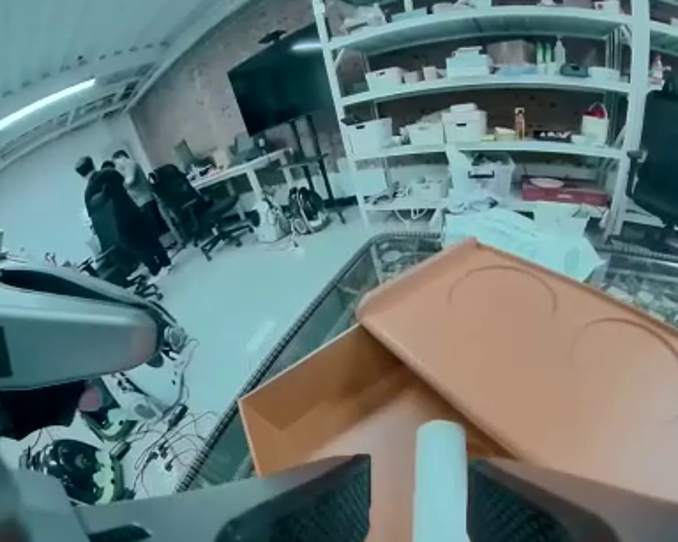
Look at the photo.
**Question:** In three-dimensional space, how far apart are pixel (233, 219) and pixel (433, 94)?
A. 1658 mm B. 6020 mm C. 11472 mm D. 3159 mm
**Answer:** D.

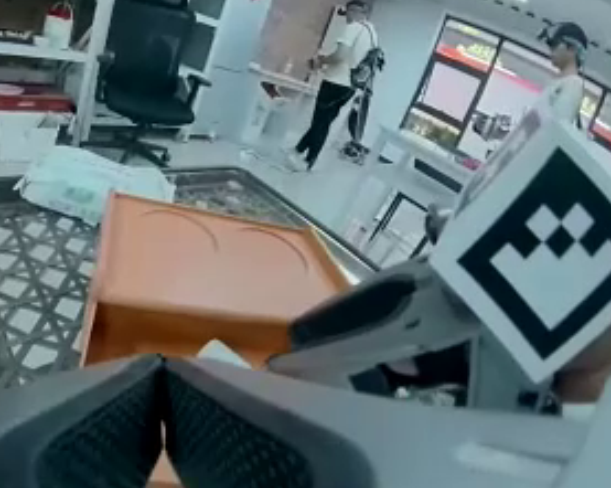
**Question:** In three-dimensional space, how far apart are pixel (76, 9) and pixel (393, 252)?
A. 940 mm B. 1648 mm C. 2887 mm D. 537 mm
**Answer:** C.

